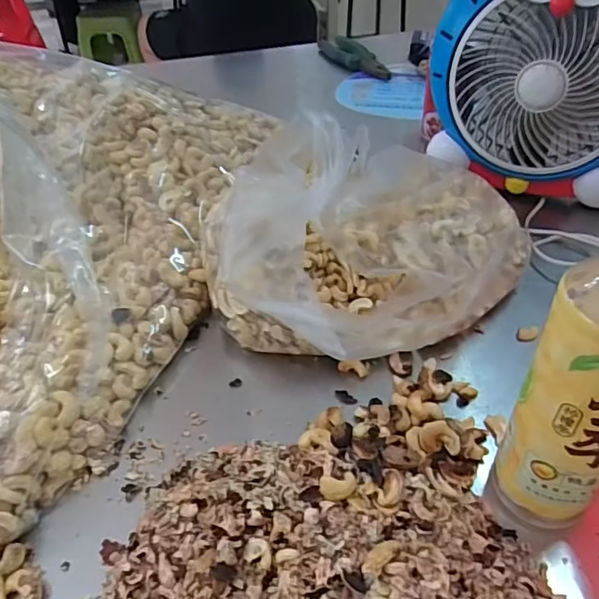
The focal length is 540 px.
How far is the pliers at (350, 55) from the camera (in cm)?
93.3
